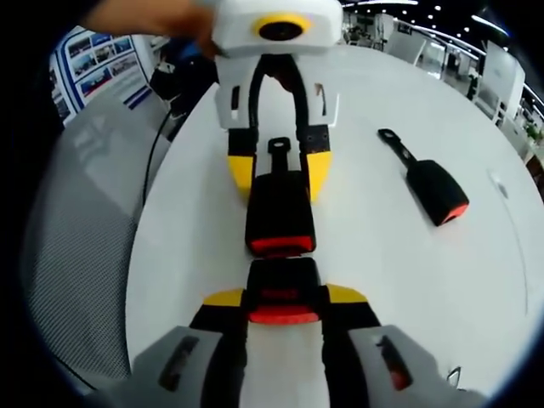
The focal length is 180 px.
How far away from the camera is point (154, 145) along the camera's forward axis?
25.2 cm

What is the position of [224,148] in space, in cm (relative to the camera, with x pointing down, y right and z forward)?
(-8.3, -7.5, 23.0)

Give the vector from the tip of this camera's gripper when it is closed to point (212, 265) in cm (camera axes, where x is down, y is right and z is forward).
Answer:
(-1.2, -6.1, 1.7)

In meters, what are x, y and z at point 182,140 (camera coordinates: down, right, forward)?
(-0.122, -0.175, 0.273)

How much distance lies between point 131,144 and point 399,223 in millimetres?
386

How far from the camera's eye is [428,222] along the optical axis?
0.131 meters

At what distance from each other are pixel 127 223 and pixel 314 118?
0.269 m

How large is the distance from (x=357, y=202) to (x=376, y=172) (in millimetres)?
49

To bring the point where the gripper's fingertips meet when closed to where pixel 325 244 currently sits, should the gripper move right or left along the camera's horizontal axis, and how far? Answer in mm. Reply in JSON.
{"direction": "right", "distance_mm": 33}

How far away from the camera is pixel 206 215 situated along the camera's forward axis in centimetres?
17.2

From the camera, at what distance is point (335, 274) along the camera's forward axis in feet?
0.410

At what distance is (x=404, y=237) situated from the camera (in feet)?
0.425

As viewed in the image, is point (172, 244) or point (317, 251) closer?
point (317, 251)

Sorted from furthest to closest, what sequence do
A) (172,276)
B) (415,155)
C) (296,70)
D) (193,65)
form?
1. (193,65)
2. (415,155)
3. (172,276)
4. (296,70)

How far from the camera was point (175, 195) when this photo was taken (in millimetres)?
196

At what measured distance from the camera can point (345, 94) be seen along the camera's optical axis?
0.951ft

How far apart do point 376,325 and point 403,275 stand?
0.080 m

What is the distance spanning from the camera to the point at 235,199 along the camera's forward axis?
0.178m

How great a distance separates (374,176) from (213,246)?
17.5 cm

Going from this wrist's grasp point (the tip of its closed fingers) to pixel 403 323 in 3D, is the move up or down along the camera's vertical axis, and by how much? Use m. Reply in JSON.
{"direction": "down", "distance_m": 0.027}

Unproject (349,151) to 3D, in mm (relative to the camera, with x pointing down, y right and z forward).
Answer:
(-67, 83, 194)

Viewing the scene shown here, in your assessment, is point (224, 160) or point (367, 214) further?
point (224, 160)

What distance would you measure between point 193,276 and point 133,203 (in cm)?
17.3

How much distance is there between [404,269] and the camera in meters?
0.115

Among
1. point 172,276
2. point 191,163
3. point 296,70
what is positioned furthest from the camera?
point 191,163

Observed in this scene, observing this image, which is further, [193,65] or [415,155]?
[193,65]

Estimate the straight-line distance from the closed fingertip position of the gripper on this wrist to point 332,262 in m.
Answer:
0.043
